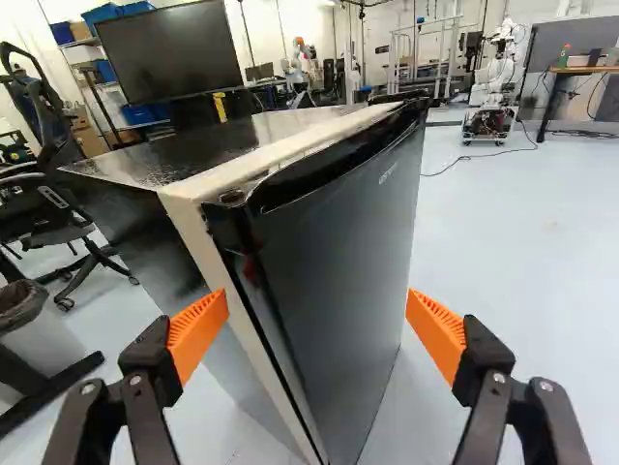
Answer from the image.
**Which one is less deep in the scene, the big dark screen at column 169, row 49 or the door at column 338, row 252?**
The door.

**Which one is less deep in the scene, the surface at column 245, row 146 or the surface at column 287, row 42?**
The surface at column 245, row 146.

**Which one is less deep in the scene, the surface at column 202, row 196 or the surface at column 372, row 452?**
The surface at column 202, row 196.

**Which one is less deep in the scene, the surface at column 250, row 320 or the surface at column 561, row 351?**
The surface at column 250, row 320.

